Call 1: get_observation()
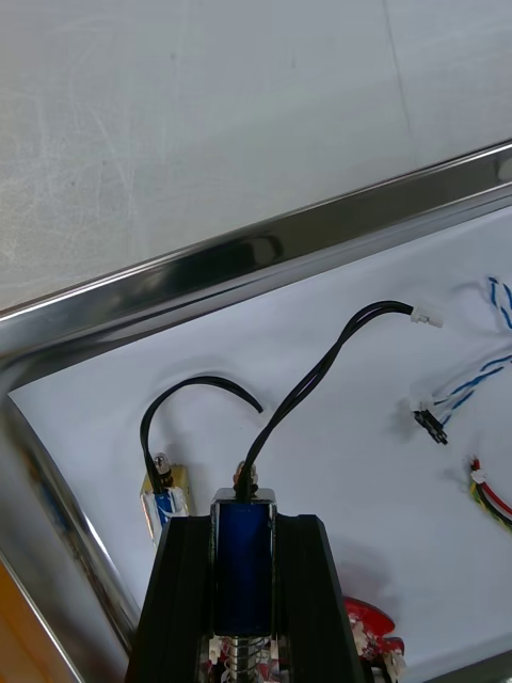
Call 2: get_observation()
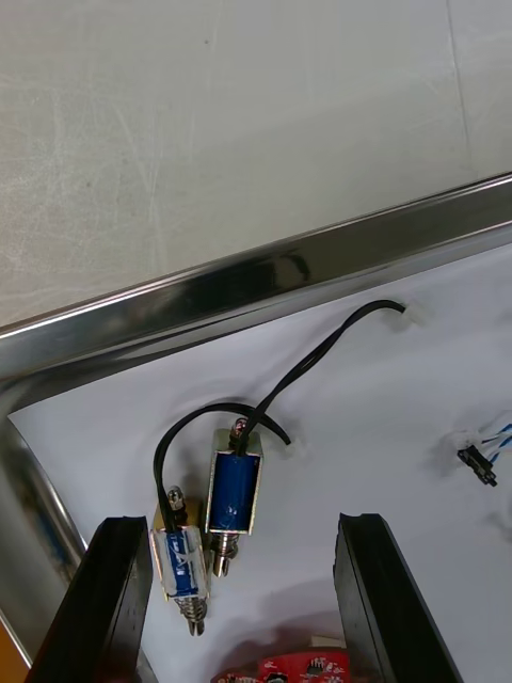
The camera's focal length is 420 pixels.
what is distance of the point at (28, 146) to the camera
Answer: 11.5 cm
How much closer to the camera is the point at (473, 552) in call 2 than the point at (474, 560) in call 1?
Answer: 2.9 cm
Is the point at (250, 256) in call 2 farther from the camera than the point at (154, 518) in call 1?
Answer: no
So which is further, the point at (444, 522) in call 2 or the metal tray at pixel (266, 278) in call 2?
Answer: the point at (444, 522) in call 2
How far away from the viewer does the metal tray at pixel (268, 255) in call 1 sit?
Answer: 11.3 cm
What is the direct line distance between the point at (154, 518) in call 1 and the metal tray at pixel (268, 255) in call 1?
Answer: 10.2 cm
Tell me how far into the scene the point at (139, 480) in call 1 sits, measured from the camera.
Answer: 15.8 cm
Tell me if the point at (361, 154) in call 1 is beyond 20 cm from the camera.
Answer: no
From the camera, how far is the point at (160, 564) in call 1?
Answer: 8.6 cm
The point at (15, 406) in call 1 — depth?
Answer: 14.4 cm
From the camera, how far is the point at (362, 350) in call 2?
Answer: 13.4 cm
